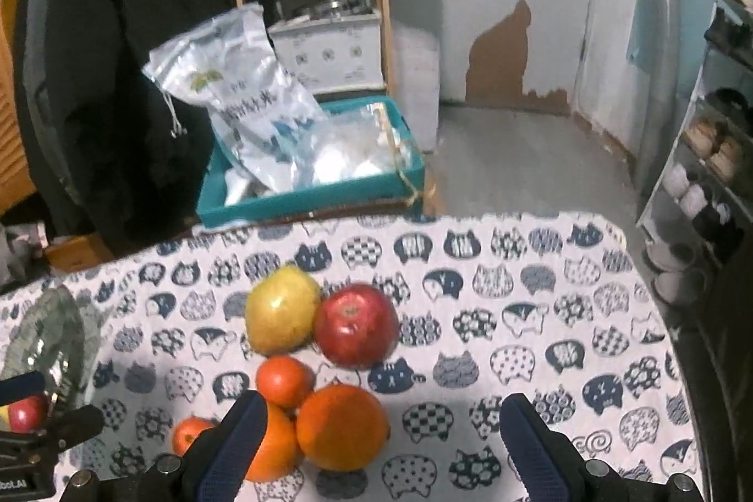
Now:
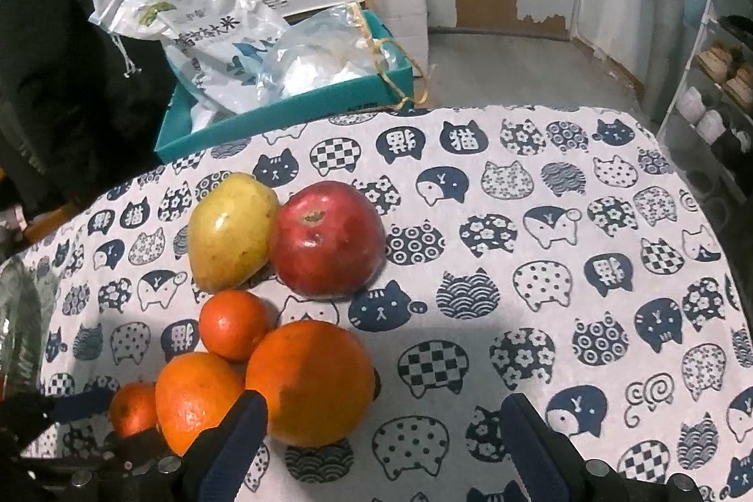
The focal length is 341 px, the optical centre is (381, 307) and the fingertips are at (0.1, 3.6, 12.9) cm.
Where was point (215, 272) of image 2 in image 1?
[270, 341]
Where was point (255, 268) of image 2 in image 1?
[300, 340]
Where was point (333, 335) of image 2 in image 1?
[358, 395]
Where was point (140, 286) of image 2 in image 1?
[193, 338]
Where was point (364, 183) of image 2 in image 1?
[383, 279]
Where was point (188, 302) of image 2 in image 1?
[237, 358]
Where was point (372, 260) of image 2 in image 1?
[389, 343]
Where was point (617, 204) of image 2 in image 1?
[578, 300]
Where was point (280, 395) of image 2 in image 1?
[317, 435]
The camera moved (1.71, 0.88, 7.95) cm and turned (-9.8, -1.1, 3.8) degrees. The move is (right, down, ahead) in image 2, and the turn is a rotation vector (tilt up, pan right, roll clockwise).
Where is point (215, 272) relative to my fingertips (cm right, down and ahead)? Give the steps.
Match in image 1: (270, 341)
Lens distortion: too large to triangulate
Depth ≈ 19.3 cm
Right of the camera ≈ -10.4 cm
Down from the camera ≈ -2.2 cm
Offset = (right, down, depth) - fingertips = (-10.4, -2.2, 19.3) - (0.1, 3.6, 12.9) = (-10.5, -5.8, 6.4) cm
Would closing now pinch that exact spot? no
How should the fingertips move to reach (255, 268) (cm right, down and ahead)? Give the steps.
Match in image 1: (300, 340)
Lens distortion: too large to triangulate
Depth ≈ 20.3 cm
Right of the camera ≈ -8.0 cm
Down from the camera ≈ -2.5 cm
Offset = (right, down, depth) - fingertips = (-8.0, -2.5, 20.3) - (0.1, 3.6, 12.9) = (-8.1, -6.1, 7.4) cm
Would closing now pinch that exact spot? no
